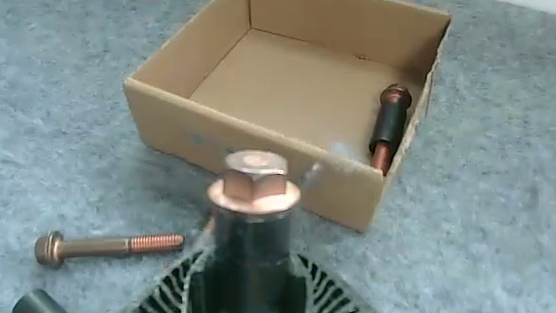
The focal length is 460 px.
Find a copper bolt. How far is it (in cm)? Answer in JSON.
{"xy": [53, 251], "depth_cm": 23.7}
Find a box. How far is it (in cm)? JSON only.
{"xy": [284, 62], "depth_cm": 34.7}
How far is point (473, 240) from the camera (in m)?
0.25
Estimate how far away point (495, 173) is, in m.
0.28
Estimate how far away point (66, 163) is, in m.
0.29
